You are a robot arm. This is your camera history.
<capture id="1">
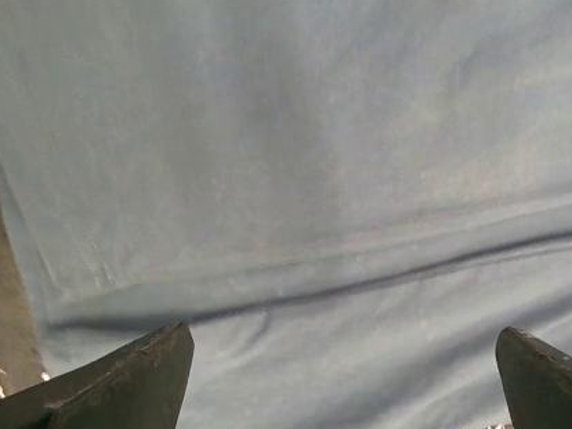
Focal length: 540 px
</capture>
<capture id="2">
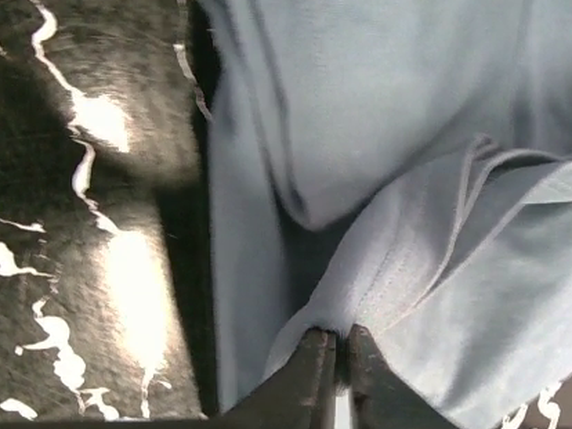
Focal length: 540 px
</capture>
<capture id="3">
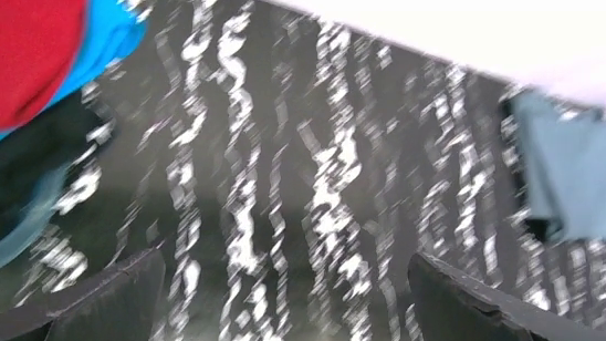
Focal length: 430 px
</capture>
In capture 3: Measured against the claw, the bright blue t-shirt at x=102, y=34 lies left.
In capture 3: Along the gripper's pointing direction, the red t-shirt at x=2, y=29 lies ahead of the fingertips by 178 millimetres.
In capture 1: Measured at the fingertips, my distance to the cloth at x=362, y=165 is 126 millimetres.
